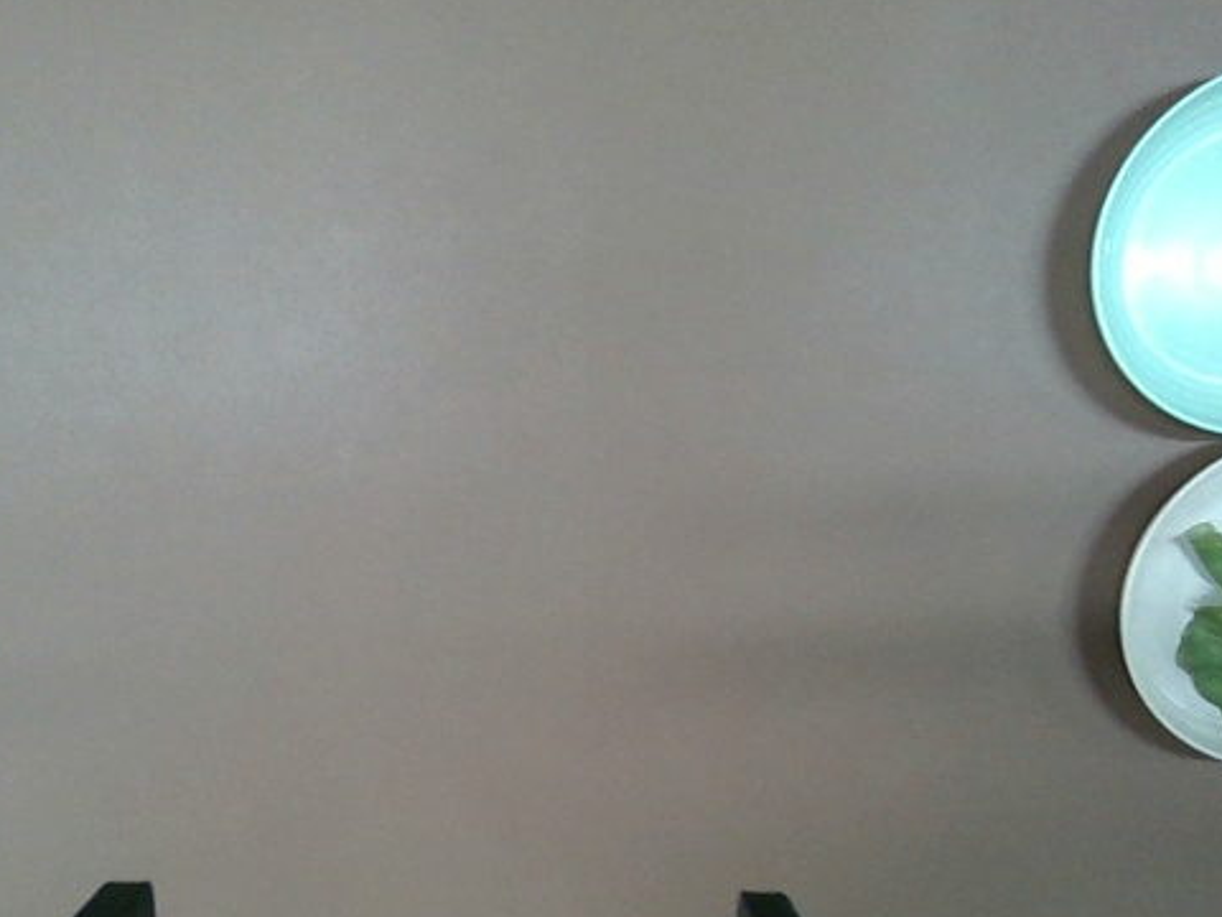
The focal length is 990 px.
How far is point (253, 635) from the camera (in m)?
0.62
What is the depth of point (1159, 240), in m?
0.55
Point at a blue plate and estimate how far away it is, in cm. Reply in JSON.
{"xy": [1205, 235], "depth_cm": 54.5}
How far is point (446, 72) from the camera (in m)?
0.56
